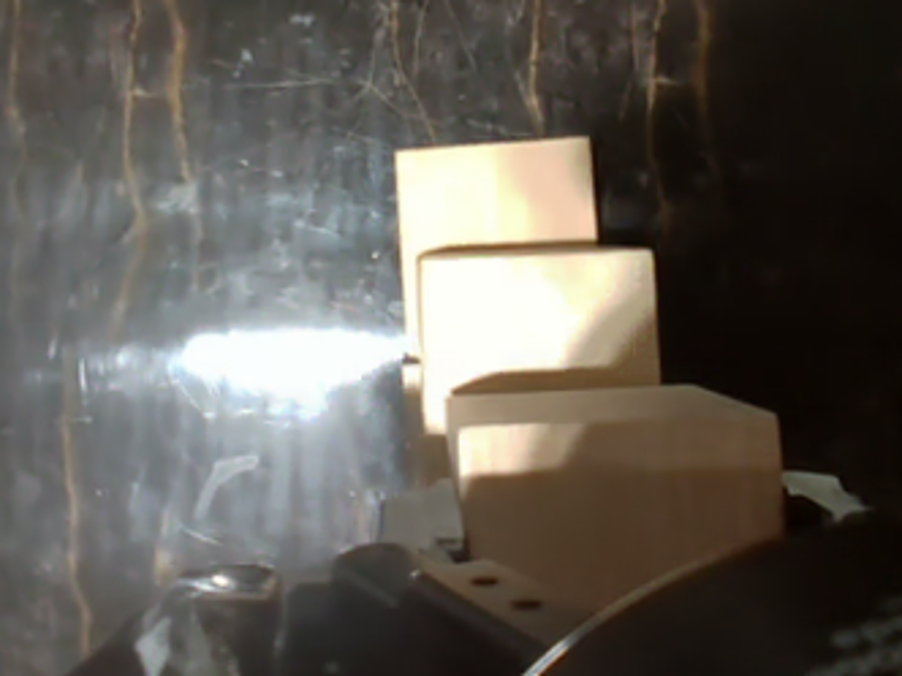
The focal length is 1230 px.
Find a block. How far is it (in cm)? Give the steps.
Position in the image: (618, 476)
Edge pixels: (462, 506), (782, 488)
Size in pixels = √((782 - 462)² + (506 - 488)²) = 321 px
True size ≈ 4.6 cm
Depth = focal length · true size / size in pixels = 1230 · 4.6 / 321 = 17.6 cm
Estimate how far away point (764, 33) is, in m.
0.343
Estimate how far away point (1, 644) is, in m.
0.344
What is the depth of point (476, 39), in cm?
34.5
